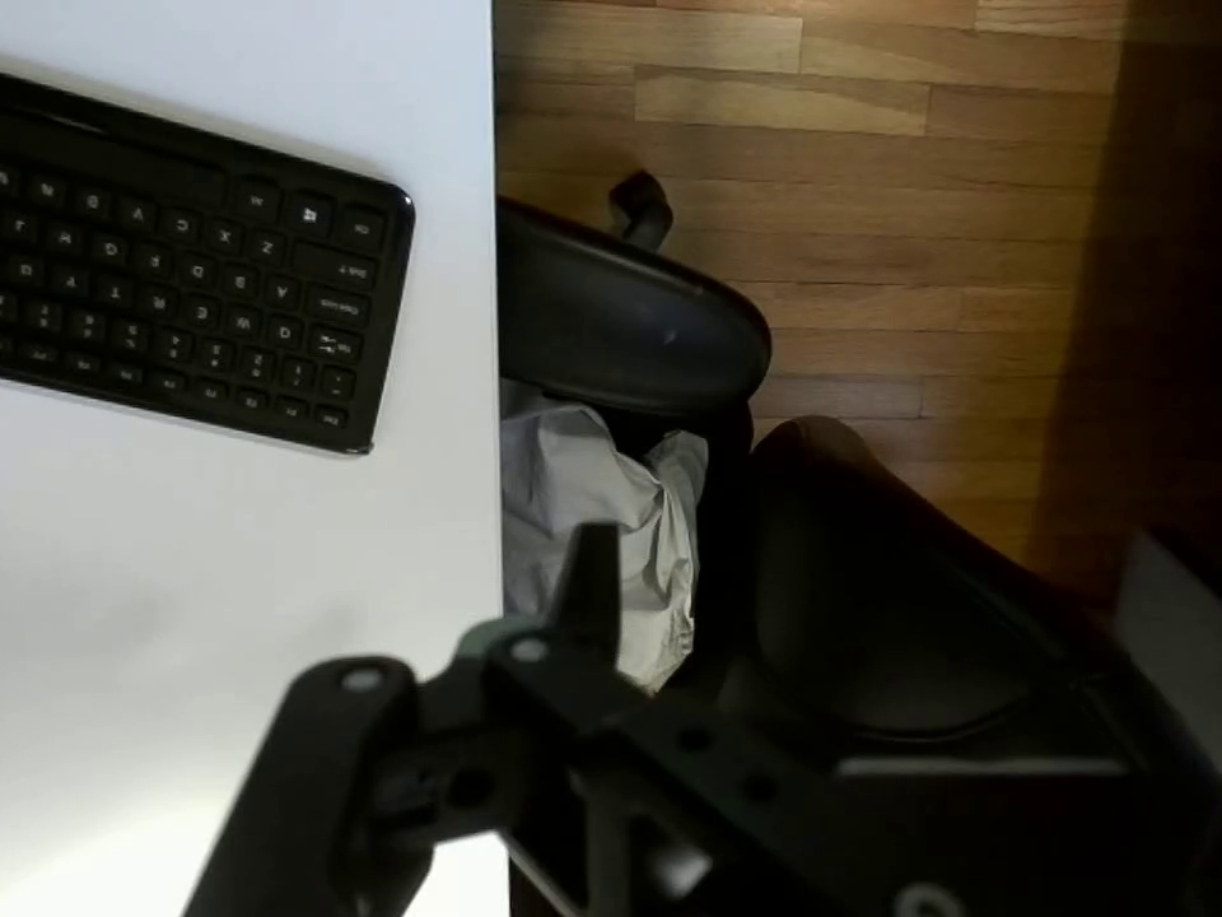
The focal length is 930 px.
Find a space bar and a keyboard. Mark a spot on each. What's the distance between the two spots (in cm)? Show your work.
Space bar: at (51, 144), depth ≈ 41.8 cm
Keyboard: at (125, 259), depth ≈ 43.5 cm
Difference across the image ≈ 5.2 cm
Depth difference = 43.5 - 41.8 = 1.7 cm
Distance = √(difference across the image² + depth difference²) = √(5.2² + 1.7²) = 5.5 cm
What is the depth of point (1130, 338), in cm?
134.0
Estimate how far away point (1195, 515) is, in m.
1.465
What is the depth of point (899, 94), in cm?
116.6
